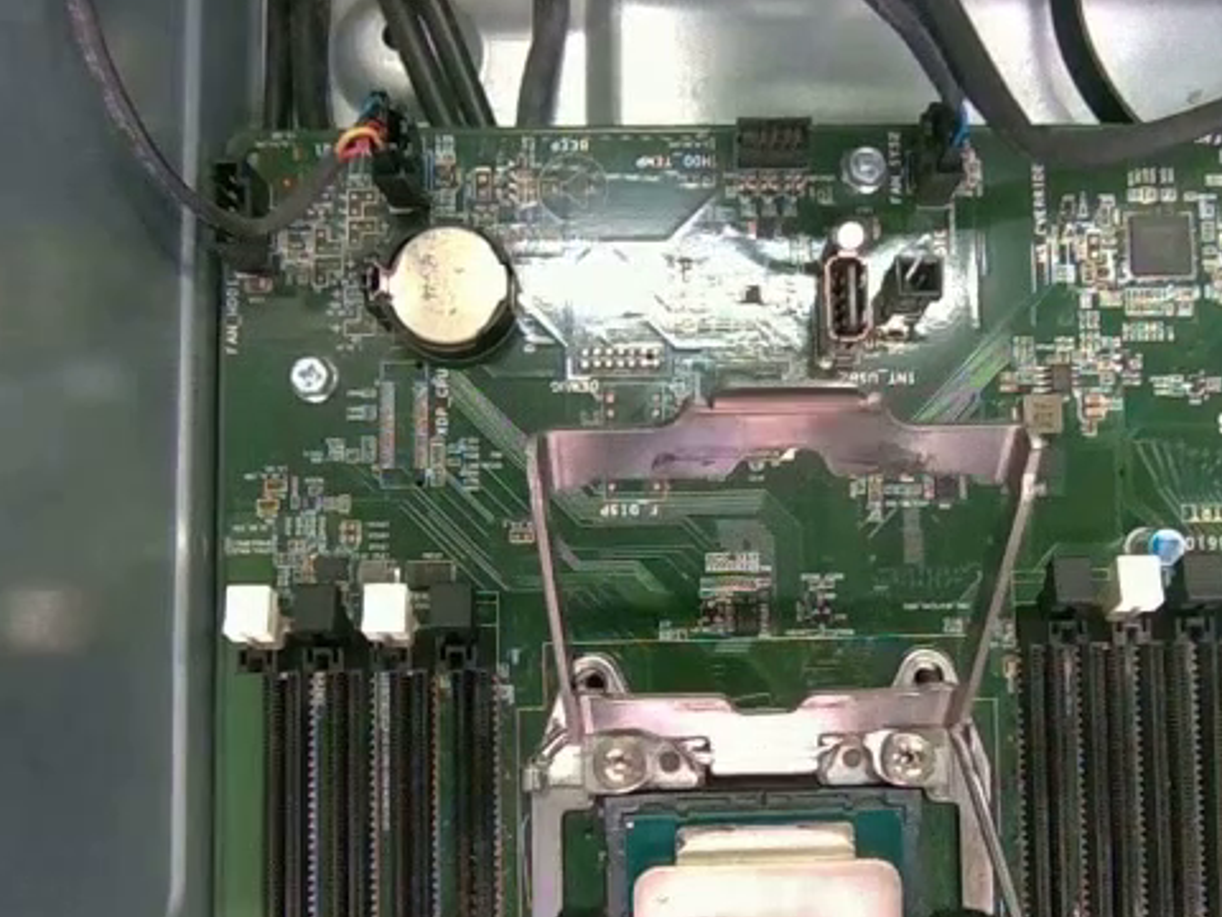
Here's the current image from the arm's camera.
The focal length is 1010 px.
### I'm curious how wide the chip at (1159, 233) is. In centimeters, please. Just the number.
1.2

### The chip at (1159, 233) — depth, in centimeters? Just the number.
17.5

